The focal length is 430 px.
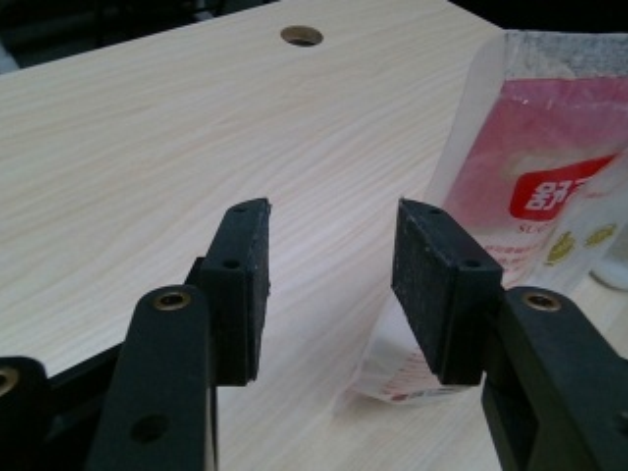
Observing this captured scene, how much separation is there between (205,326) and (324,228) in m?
0.25

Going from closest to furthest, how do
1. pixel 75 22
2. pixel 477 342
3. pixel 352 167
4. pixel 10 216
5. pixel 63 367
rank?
pixel 477 342
pixel 63 367
pixel 10 216
pixel 352 167
pixel 75 22

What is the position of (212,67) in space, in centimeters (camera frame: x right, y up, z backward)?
(-10.2, 16.9, -42.7)

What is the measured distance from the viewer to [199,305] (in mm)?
73

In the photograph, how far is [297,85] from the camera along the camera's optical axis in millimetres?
424

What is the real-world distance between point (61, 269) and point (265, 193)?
148 mm

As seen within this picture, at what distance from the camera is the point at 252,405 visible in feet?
0.76

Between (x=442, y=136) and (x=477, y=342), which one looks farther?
(x=442, y=136)

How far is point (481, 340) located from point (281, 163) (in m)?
0.29

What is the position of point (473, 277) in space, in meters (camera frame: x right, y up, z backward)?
(0.029, -0.008, -0.079)

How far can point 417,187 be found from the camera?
0.35 metres

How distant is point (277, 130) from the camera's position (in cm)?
37.7

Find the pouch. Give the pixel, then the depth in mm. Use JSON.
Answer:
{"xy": [556, 167], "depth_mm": 132}

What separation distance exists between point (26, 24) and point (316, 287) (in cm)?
179.6

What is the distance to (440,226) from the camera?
0.319ft

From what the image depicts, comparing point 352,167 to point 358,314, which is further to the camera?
point 352,167

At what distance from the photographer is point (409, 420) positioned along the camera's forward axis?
235 millimetres

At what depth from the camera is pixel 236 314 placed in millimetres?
82
